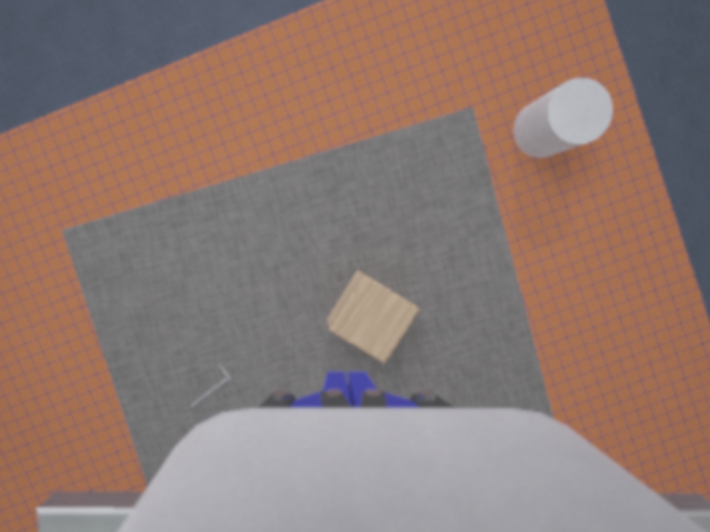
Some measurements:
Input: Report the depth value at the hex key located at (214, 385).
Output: From the look of it, the hex key located at (214, 385) is 28.9 centimetres from the camera.
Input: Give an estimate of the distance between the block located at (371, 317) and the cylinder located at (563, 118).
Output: The direct distance between the block located at (371, 317) and the cylinder located at (563, 118) works out to 16.5 centimetres.
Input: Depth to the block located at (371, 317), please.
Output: The range from the camera to the block located at (371, 317) is 25.9 centimetres.
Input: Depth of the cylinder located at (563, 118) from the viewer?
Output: The photo places the cylinder located at (563, 118) at a depth of 26.3 centimetres.
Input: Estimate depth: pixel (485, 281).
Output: The scene depth at pixel (485, 281) is 30.7 centimetres.
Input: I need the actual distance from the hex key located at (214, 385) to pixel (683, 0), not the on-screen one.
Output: A straight line from the hex key located at (214, 385) to pixel (683, 0) would be 151.2 centimetres long.
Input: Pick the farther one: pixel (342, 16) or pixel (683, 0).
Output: Of the pair pixel (342, 16) and pixel (683, 0), the one farther out is pixel (683, 0).
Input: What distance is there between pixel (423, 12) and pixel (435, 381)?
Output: The 3D distance between pixel (423, 12) and pixel (435, 381) comes to 25.9 centimetres.
